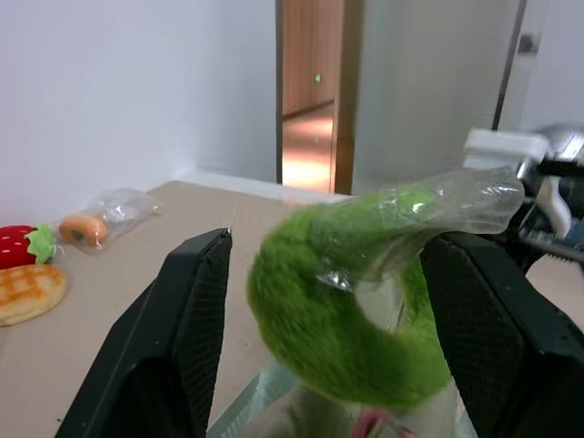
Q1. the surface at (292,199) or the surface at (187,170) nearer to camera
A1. surface at (292,199)

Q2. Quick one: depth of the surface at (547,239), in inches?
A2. 9.0

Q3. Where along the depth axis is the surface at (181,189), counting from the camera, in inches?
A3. 32.1

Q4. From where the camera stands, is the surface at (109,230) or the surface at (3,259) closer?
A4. surface at (3,259)

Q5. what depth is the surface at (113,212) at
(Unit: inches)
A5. 24.2

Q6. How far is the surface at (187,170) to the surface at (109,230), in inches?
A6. 13.5

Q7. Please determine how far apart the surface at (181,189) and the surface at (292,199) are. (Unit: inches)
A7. 9.5

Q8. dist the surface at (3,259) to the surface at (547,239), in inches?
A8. 22.5

